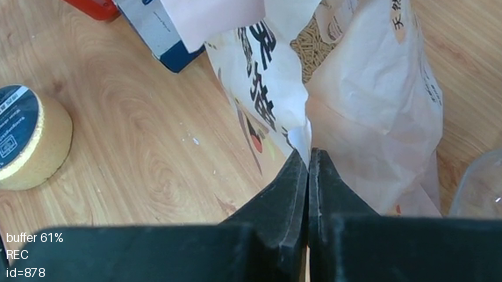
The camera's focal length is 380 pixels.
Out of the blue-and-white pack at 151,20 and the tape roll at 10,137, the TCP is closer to the blue-and-white pack.
